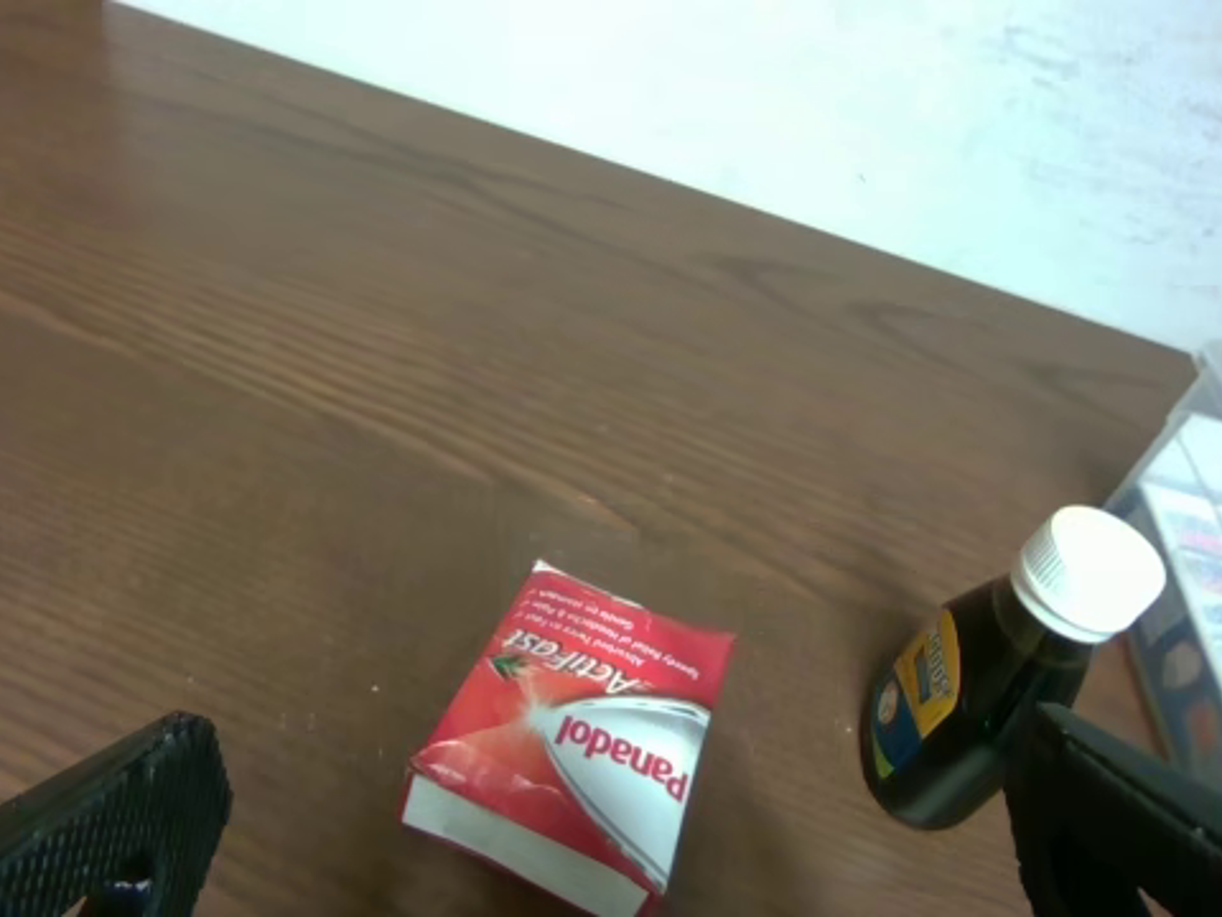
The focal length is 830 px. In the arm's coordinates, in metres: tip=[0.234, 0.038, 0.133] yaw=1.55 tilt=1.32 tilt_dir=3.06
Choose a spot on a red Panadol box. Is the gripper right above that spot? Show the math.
Red Panadol box: at (553, 765)
Where the gripper would land: below the image
Error right in the image ~ 0.016 m
Error up in the image ~ 0.061 m
Image right, in the arm's axes = (cos(yaw), sin(yaw)) = (cos(1.55), sin(1.55)) = (0.021, 1.000)
Image up, in the arm's axes = (-sin(yaw), cos(yaw)) = (-1.000, 0.021)
Move = error right * image right + error up * image up = 0.016 * (0.021, 1.000) + 0.061 * (-1.000, 0.021) = (-0.061, 0.017) m
New position = tip + move = (0.234, 0.038) + (-0.061, 0.017) = (0.173, 0.055) m
Length of the move = sqrt((-0.061)**2 + 0.017**2) = 0.063 m
Lined up (within 0.02 m)? 0.063 >= 0.02, so no
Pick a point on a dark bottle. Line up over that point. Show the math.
Dark bottle: at (994, 661)
Where the gripper would land: below the image
Error right in the image ~ 0.128 m
Error up in the image ~ 0.084 m
Image right, in the arm's axes = (cos(yaw), sin(yaw)) = (cos(1.55), sin(1.55)) = (0.021, 1.000)
Image up, in the arm's axes = (-sin(yaw), cos(yaw)) = (-1.000, 0.021)
Move = error right * image right + error up * image up = 0.128 * (0.021, 1.000) + 0.084 * (-1.000, 0.021) = (-0.081, 0.130) m
New position = tip + move = (0.234, 0.038) + (-0.081, 0.130) = (0.153, 0.168) m
Length of the move = sqrt((-0.081)**2 + 0.130**2) = 0.153 m
Lined up before the move (within 0.02 m)? 0.153 >= 0.02, so no
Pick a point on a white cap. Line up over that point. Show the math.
White cap: at (1090, 576)
Where the gripper would land: below the image
Error right in the image ~ 0.134 m
Error up in the image ~ 0.085 m
Image right, in the arm's axes = (cos(yaw), sin(yaw)) = (cos(1.55), sin(1.55)) = (0.021, 1.000)
Image up, in the arm's axes = (-sin(yaw), cos(yaw)) = (-1.000, 0.021)
Move = error right * image right + error up * image up = 0.134 * (0.021, 1.000) + 0.085 * (-1.000, 0.021) = (-0.082, 0.136) m
New position = tip + move = (0.234, 0.038) + (-0.082, 0.136) = (0.152, 0.174) m
Length of the move = sqrt((-0.082)**2 + 0.136**2) = 0.159 m
Lined up before the move (within 0.02 m)? 0.159 >= 0.02, so no
